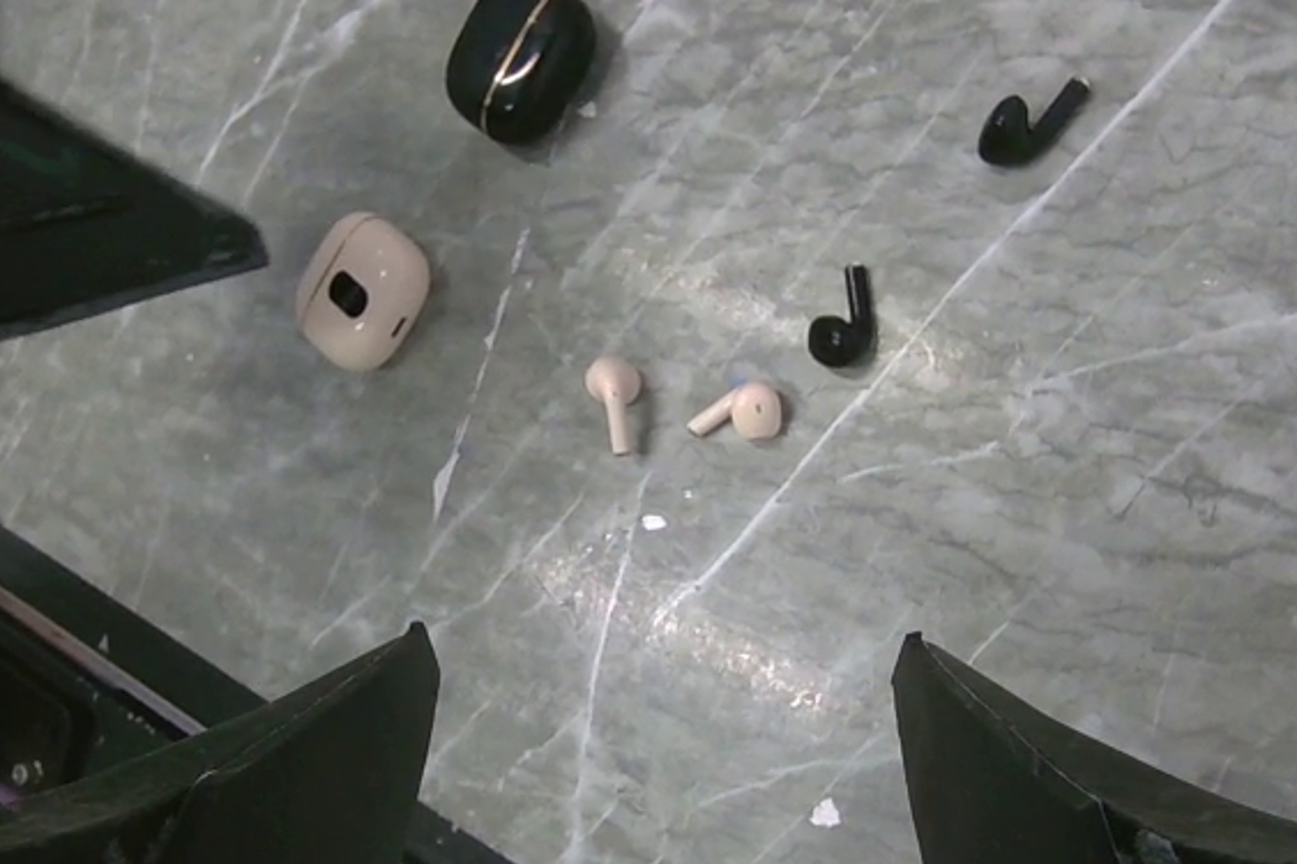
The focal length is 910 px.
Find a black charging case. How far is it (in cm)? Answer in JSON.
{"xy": [521, 56], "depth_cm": 29.0}
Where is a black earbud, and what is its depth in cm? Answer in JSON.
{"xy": [1012, 144], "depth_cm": 24.4}
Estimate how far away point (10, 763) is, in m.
0.428
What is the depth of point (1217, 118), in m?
0.232
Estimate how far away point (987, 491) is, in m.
0.256
